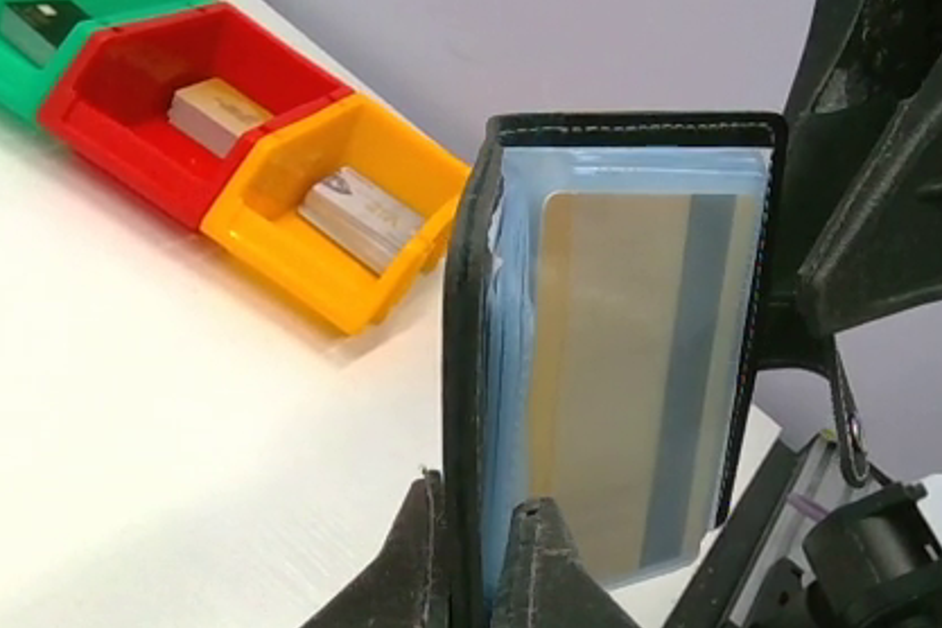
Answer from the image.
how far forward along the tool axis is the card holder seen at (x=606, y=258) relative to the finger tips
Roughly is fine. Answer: Roughly 5 cm.
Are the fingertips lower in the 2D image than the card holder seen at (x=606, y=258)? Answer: Yes.
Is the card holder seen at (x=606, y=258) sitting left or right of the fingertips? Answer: My answer: right.
